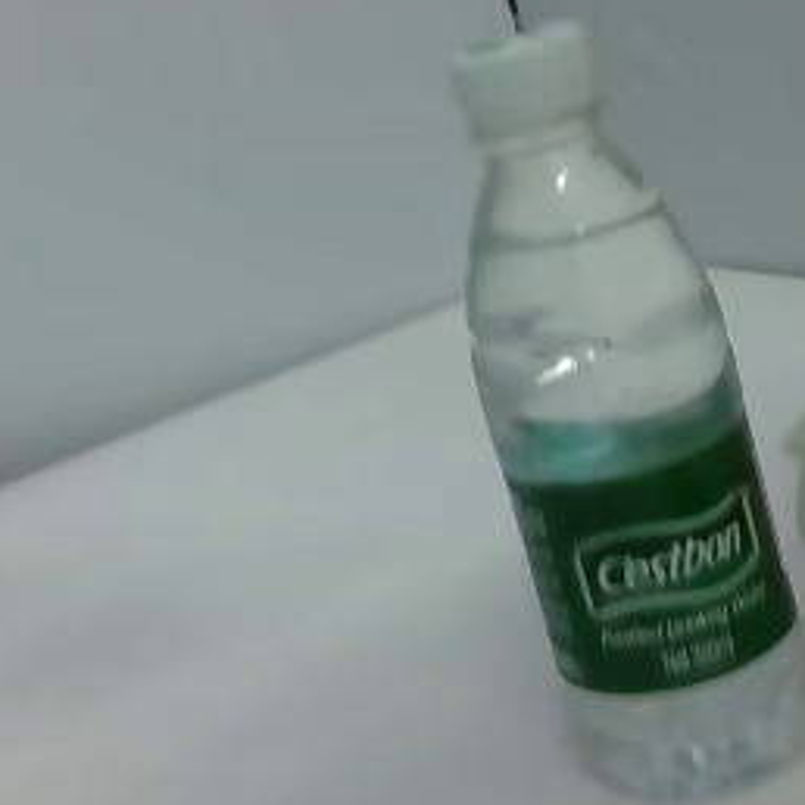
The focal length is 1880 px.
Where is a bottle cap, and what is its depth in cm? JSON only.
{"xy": [522, 82], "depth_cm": 41.5}
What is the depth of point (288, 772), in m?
0.513
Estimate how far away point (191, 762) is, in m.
0.536
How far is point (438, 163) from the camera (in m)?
0.974
